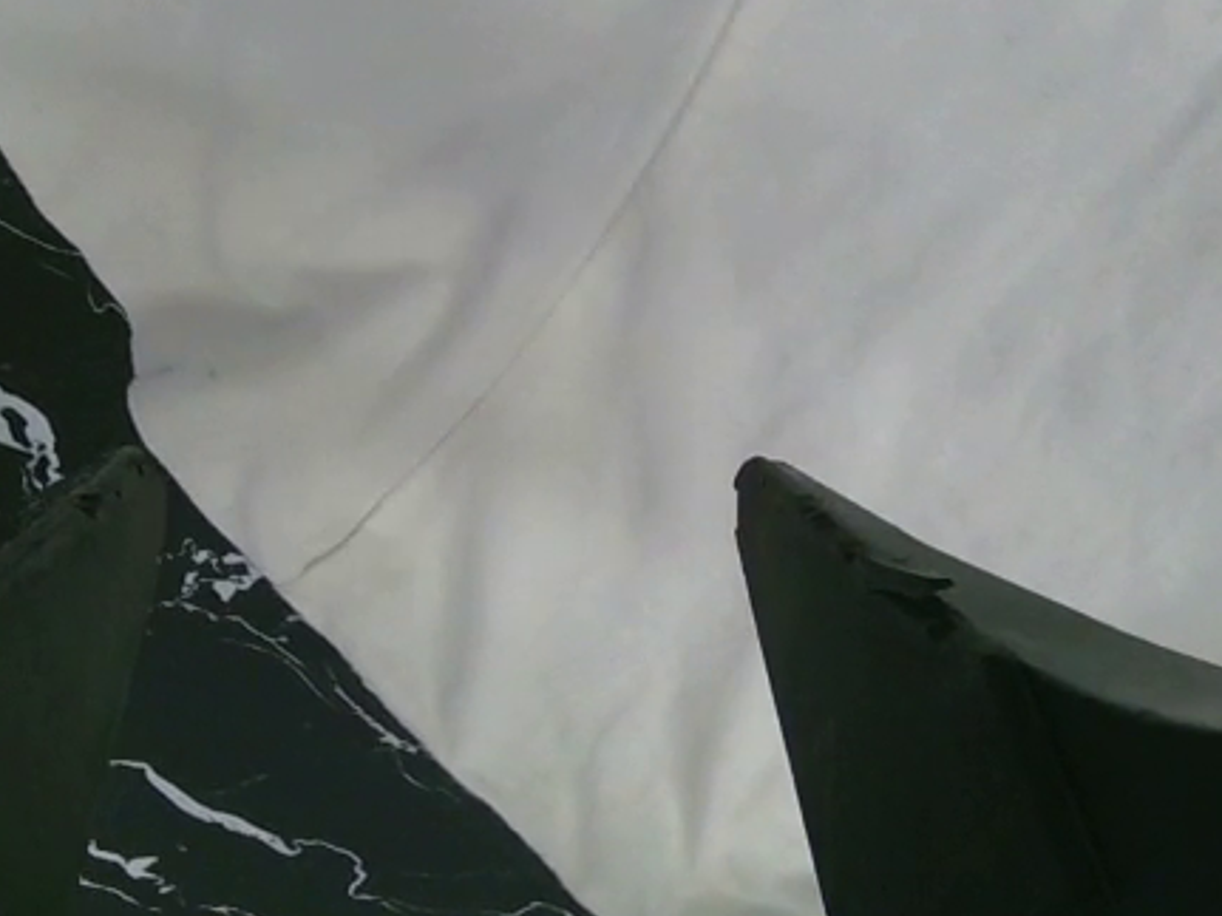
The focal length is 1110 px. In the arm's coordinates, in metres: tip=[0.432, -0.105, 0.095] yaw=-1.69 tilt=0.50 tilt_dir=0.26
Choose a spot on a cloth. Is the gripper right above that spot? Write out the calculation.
Cloth: at (579, 80)
Going straight down, the gripper lands at: (535, 287)
Gap right in the picture ≈ 0.007 m
Gap up in the picture ≈ 0.041 m
Picture right, in the arm's axes = (cos(yaw), sin(yaw)) = (cos(-1.69), sin(-1.69)) = (-0.119, -0.993)
Picture up, in the arm's axes = (-sin(yaw), cos(yaw)) = (0.993, -0.119)
Move = gap right * picture right + gap up * picture up = 0.007 * (-0.119, -0.993) + 0.041 * (0.993, -0.119) = (0.040, -0.012) m
Target = tip + move = (0.432, -0.105) + (0.040, -0.012) = (0.472, -0.117) m
Length of the move = sqrt(0.040^2 + (-0.012)^2) = 0.042 m
Lined up (within 0.02 m)? 0.042 >= 0.02, so no
